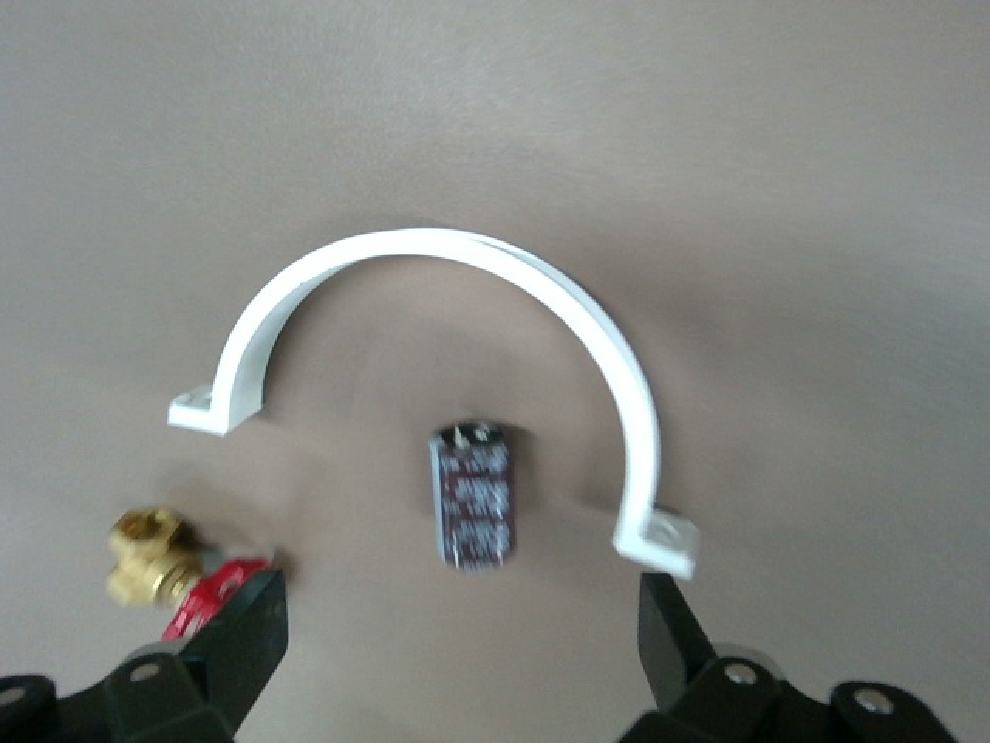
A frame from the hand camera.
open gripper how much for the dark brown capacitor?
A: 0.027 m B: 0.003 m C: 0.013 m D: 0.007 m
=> A
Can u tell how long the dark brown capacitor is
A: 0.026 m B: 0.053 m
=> B
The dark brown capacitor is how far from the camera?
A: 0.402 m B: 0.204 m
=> B
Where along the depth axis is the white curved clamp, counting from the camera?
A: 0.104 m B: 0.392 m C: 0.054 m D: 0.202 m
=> D
